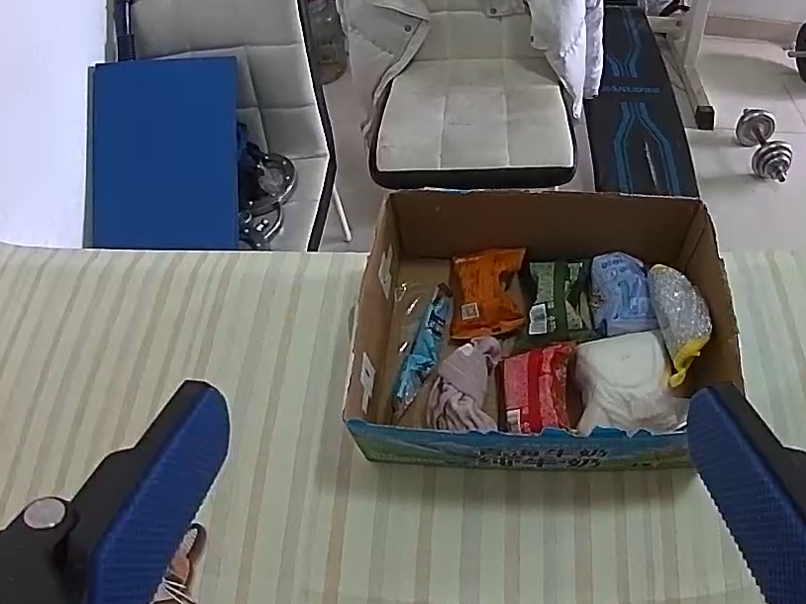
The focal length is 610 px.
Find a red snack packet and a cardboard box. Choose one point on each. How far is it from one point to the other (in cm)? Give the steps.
Red snack packet: pixel (530, 377), depth ≈ 54.6 cm
Cardboard box: pixel (420, 230), depth ≈ 66.0 cm
Difference across the image ≈ 17.2 cm
Depth difference = 66.0 − 54.6 = 11.4 cm
Straight-line distance = √(difference across the image² + depth difference²) = √(17.2² + 11.4²) = 20.6 cm
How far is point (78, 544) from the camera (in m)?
0.065
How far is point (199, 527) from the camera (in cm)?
48.7
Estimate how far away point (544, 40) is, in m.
1.348
